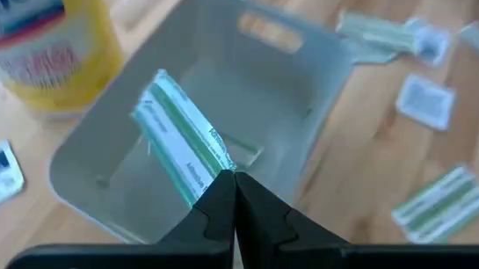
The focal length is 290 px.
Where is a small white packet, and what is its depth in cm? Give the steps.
Pixel: (425, 99)
Opposite edges: (400, 91), (450, 112)
Size in pixels = sqrt((450 - 400)^2 + (112 - 91)^2) = 54 px
Physical size: about 5.1 cm
Depth = focal length * physical size / size in pixels = 290 * 5.1 / 54 = 27.4 cm
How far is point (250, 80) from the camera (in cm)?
27.2
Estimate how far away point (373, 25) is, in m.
0.32
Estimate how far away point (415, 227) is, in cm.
23.4
